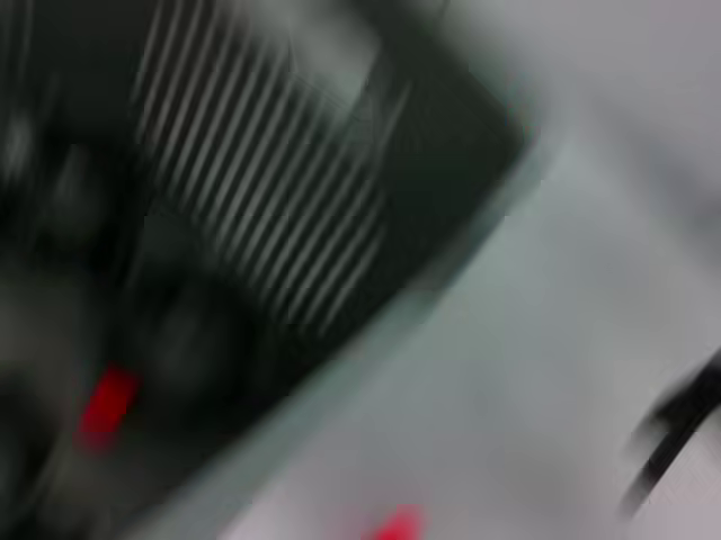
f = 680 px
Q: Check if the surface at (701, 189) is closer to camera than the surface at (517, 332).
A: no
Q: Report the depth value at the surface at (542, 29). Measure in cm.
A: 72
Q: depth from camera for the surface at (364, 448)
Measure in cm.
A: 36
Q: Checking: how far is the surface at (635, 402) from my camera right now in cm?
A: 47
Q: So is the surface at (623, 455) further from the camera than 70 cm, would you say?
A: no
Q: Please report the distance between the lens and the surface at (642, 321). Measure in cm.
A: 52
